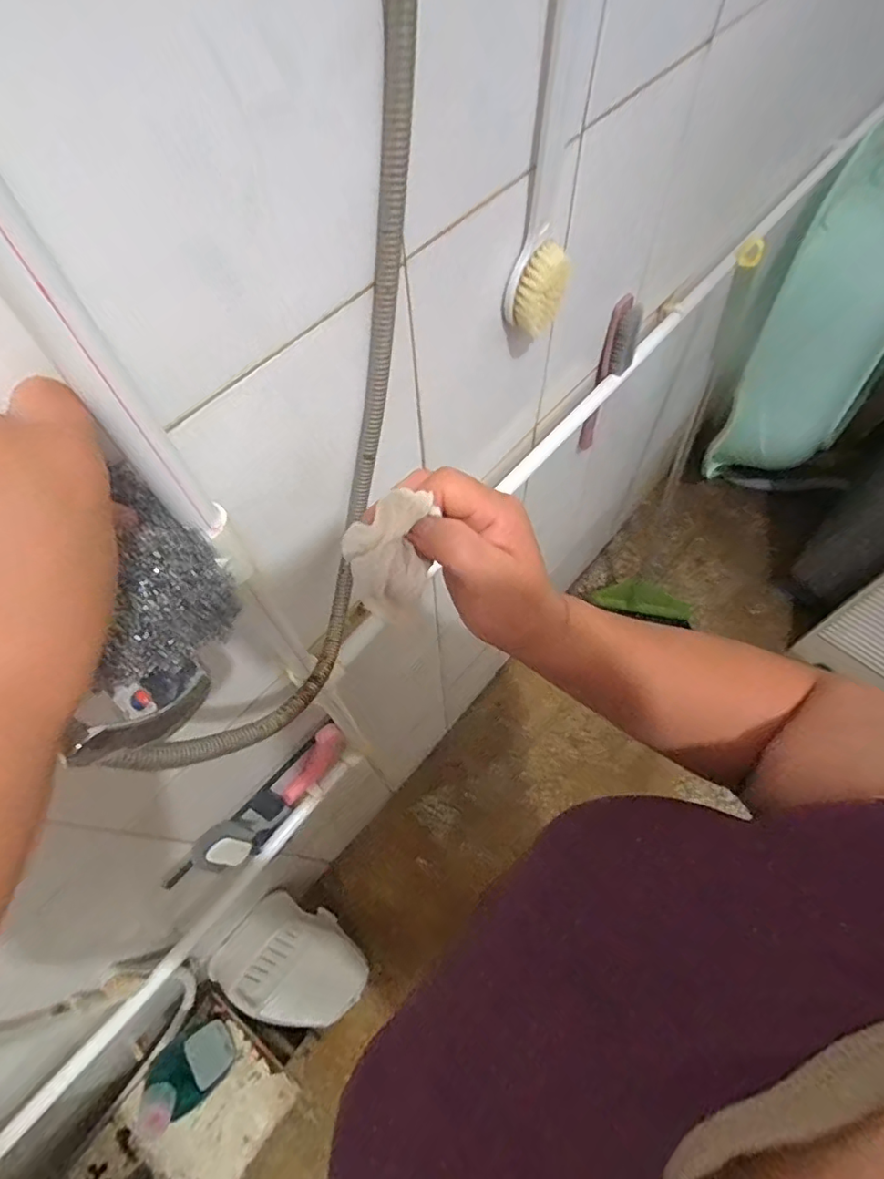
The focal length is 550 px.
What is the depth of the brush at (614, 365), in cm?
73.8
